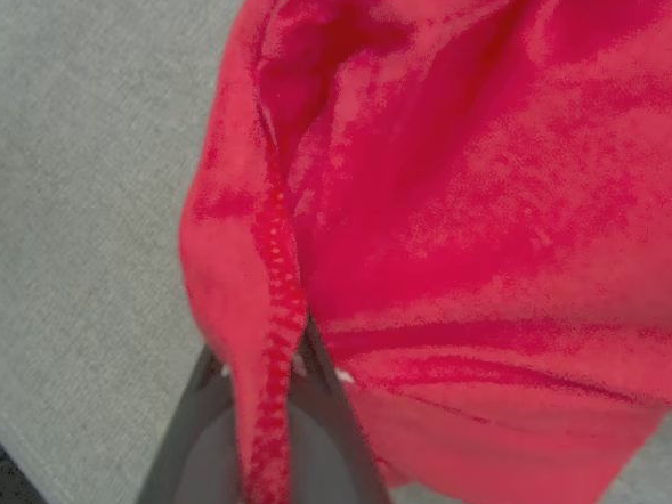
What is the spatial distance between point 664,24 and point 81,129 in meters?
0.21

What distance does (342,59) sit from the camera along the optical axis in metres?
0.16

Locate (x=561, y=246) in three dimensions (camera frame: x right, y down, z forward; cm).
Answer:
(5.7, -0.1, 15.6)

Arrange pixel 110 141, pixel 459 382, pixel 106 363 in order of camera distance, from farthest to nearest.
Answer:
1. pixel 110 141
2. pixel 106 363
3. pixel 459 382

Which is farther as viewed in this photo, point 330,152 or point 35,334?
point 35,334

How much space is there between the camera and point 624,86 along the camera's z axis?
0.551ft

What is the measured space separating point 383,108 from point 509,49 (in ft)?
0.15

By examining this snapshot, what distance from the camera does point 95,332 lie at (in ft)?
0.67

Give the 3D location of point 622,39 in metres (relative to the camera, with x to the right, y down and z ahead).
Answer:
(0.080, -0.060, 0.172)

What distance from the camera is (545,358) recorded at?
0.504 ft

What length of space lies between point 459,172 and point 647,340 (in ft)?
0.21

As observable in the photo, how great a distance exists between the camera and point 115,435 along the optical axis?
0.631 ft

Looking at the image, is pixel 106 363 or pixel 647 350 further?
pixel 106 363

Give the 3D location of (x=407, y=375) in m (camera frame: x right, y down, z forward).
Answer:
(0.018, 0.032, 0.151)

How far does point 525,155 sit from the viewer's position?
0.537ft

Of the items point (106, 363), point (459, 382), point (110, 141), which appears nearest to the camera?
point (459, 382)

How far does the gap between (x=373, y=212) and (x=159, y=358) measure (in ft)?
0.32

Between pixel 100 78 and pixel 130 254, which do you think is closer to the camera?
pixel 130 254

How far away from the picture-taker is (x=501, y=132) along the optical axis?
0.17 meters

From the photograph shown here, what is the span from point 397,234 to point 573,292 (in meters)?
0.05

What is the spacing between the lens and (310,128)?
0.16 meters

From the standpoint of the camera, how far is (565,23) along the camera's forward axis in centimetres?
17.9

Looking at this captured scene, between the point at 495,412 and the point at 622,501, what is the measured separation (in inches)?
1.84
